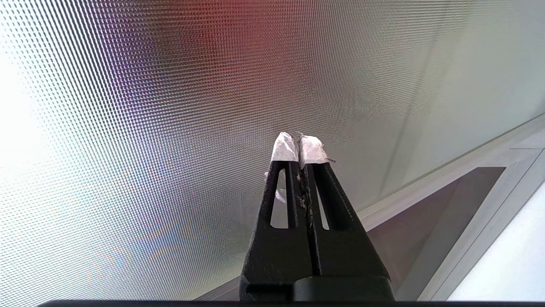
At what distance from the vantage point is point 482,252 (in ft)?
1.771

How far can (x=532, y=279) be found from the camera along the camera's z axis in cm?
45.1

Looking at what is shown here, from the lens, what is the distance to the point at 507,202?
0.462 meters

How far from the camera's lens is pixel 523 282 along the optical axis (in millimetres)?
466

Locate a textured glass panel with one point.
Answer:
[149, 128]

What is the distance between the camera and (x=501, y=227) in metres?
0.491
